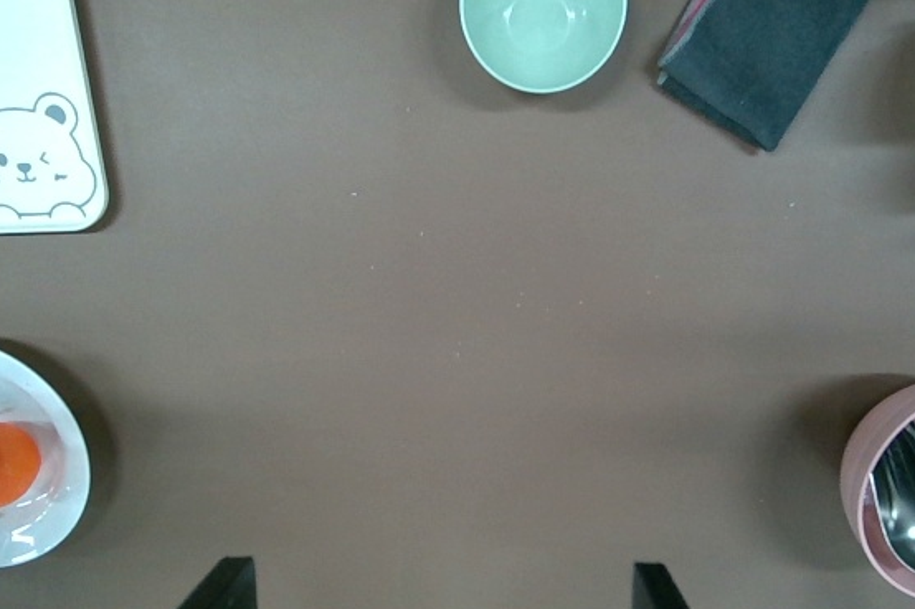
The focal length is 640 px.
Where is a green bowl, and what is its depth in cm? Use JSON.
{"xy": [544, 7], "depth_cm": 49.5}
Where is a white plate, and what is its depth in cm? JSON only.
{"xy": [0, 390], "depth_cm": 57.5}
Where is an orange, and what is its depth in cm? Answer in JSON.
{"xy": [0, 457], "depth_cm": 54.6}
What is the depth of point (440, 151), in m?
0.53
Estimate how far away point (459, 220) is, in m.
0.55
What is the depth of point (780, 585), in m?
0.63
